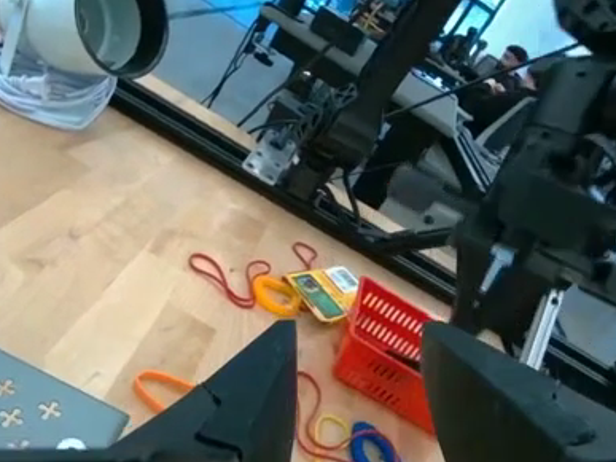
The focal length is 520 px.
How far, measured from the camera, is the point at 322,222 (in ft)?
2.304

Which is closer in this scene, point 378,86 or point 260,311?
point 260,311

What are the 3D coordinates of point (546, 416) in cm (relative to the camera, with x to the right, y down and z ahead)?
(3.0, 2.3, 6.4)

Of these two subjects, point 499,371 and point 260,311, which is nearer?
point 499,371

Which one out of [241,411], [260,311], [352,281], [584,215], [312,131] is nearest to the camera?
[241,411]

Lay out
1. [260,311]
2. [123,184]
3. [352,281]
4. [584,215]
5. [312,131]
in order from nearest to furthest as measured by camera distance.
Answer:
[584,215], [260,311], [123,184], [352,281], [312,131]

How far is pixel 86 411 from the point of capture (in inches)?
6.79

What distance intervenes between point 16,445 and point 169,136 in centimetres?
57.3

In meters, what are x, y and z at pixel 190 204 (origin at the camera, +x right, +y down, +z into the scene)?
(-0.133, -0.029, 0.586)

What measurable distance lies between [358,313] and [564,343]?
0.434 m

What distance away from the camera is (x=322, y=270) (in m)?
0.596

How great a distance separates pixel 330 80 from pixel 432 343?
39.21 inches

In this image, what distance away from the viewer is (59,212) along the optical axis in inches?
18.15

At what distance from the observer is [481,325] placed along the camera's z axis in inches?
13.73

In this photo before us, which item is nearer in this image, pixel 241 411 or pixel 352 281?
pixel 241 411

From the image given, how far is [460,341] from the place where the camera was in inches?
3.64

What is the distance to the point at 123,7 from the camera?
0.565 meters

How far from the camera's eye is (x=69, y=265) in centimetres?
41.7

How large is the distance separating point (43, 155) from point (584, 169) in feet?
1.577

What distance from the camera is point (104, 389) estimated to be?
0.343 m

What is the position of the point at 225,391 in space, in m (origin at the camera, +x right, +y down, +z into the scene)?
(-0.012, 0.023, 0.072)

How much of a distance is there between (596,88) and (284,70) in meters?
0.905

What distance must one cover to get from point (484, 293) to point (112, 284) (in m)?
0.292
